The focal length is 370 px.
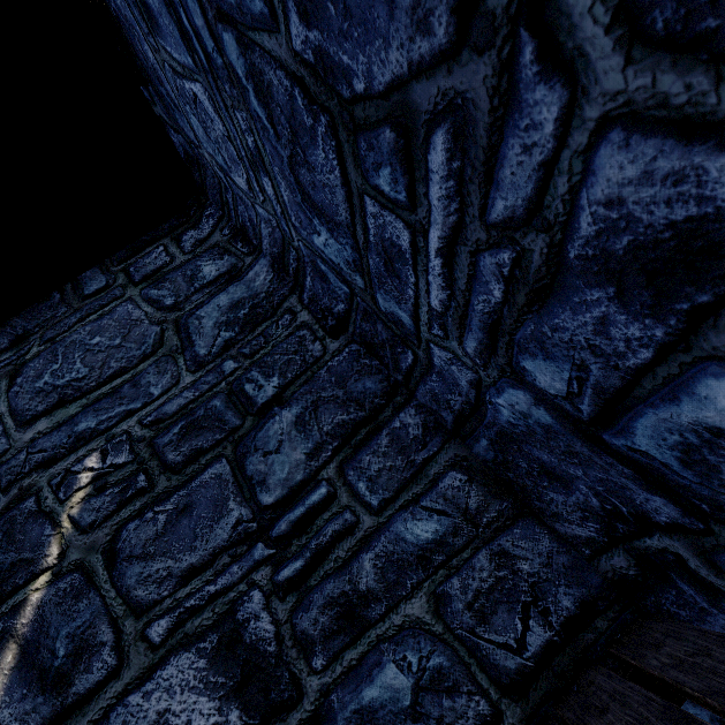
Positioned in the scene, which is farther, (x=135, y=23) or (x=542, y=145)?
(x=135, y=23)

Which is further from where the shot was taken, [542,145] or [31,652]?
[31,652]

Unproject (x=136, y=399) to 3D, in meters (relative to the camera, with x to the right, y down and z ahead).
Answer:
(-1.74, 0.29, 2.83)

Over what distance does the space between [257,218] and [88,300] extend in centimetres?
185

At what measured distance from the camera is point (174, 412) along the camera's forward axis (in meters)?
2.73

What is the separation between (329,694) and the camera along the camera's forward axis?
1.82m

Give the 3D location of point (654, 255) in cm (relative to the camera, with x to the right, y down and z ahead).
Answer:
(59, -22, 75)

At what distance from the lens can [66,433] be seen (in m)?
2.77

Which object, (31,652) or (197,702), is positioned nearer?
(197,702)

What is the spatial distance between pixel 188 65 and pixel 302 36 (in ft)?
4.63

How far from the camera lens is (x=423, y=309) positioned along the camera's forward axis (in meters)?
1.74

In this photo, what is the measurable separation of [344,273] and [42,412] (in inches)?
105

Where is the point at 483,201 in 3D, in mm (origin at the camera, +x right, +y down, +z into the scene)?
(332, -443, 1017)

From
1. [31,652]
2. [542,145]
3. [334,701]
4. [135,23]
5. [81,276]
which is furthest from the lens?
[81,276]

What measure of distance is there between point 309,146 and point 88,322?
2874 mm

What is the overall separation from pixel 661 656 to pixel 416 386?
1544 millimetres

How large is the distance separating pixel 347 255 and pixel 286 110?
727 millimetres

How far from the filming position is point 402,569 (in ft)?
6.68

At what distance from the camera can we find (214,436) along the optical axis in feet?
8.48

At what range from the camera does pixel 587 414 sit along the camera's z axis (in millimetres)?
1266

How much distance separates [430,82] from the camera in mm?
906

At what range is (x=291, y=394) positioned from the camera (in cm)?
266

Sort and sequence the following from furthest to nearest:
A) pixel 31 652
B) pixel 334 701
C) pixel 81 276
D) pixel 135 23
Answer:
pixel 81 276 → pixel 135 23 → pixel 31 652 → pixel 334 701
